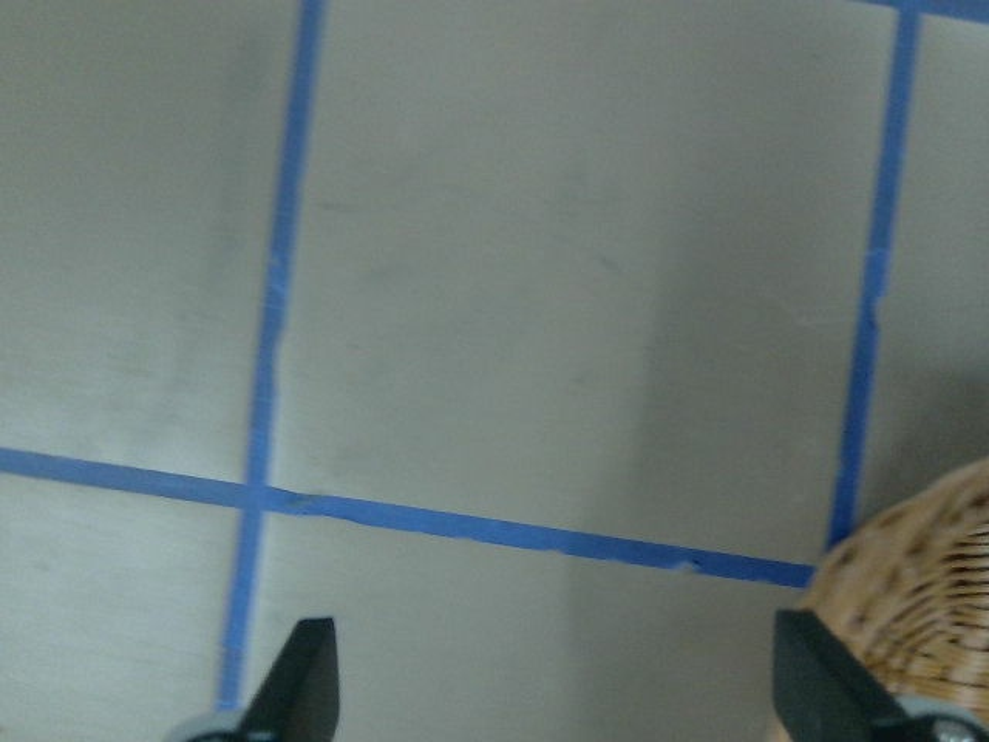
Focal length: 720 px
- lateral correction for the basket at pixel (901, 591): Right.
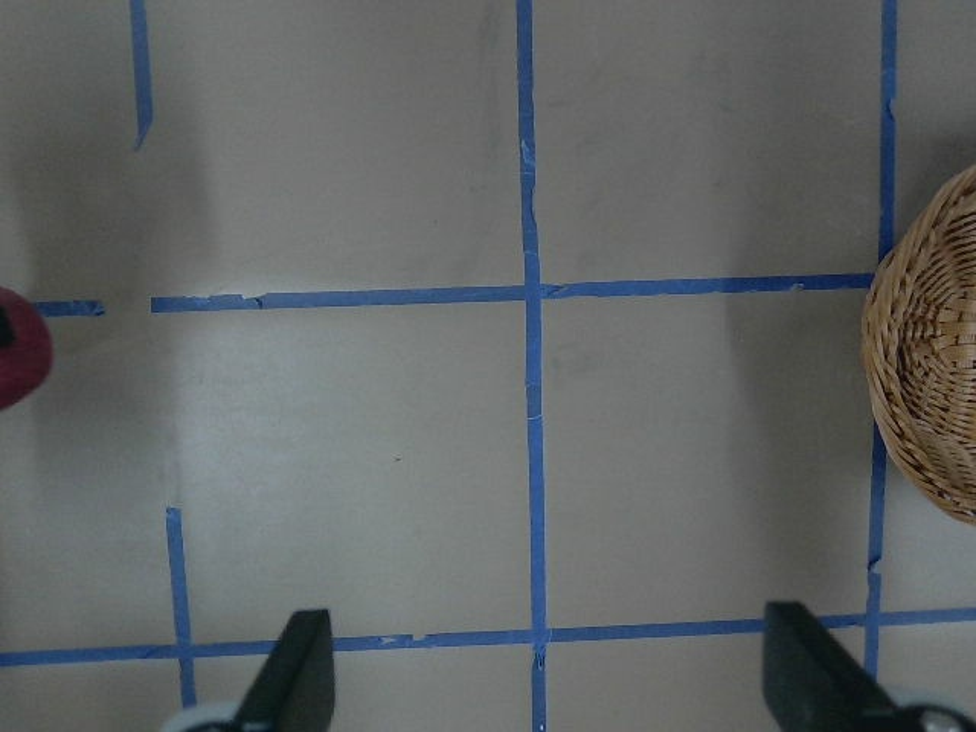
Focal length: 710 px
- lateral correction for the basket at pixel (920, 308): Right.
